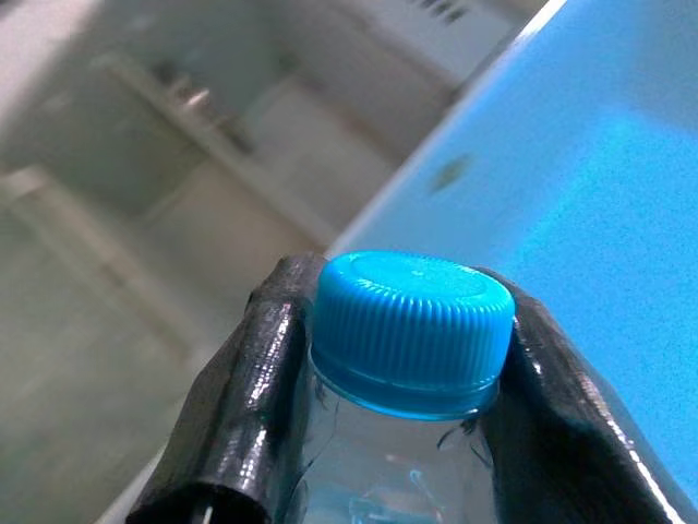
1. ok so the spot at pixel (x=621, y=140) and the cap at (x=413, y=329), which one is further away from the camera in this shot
the spot at pixel (x=621, y=140)
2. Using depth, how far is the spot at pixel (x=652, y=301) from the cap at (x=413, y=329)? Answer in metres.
~0.146 m
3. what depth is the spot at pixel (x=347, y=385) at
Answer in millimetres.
~63 mm
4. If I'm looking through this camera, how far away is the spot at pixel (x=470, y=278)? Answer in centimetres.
~7.1 cm
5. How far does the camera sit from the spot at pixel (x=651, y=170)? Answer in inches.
~7.1 in
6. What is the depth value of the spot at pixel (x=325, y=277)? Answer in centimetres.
~6.7 cm
